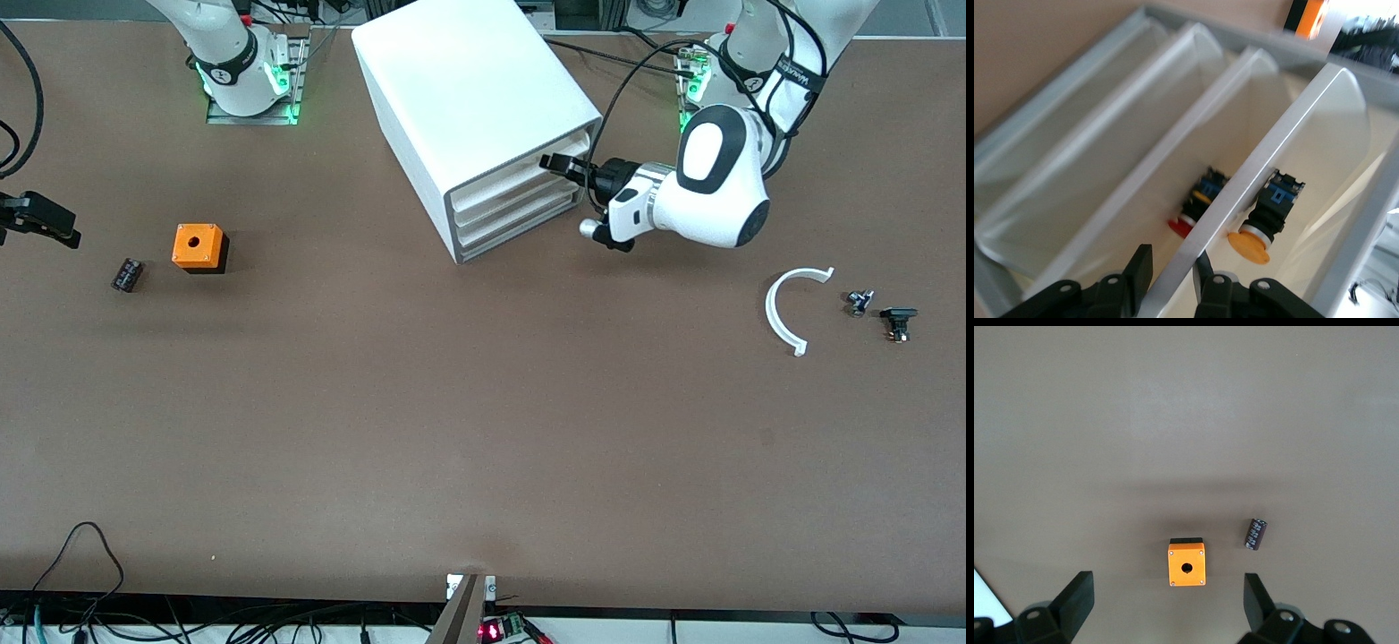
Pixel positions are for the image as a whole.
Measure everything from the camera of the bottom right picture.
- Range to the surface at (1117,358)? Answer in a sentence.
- The depth at the surface at (1117,358) is 19.4in.
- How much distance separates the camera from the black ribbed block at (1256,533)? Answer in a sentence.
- The distance from the camera to the black ribbed block at (1256,533) is 21.0in.
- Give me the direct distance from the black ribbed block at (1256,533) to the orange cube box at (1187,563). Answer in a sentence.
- Between the black ribbed block at (1256,533) and the orange cube box at (1187,563), the distance is 6.1in.
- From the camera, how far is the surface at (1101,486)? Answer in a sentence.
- From the look of it, the surface at (1101,486) is 21.2in from the camera.
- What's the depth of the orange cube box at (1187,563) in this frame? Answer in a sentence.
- The estimated depth of the orange cube box at (1187,563) from the camera is 19.9in.
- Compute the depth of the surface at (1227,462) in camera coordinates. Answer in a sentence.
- The distance between the lens and the surface at (1227,462) is 20.8in.
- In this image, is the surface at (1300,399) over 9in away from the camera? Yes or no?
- yes
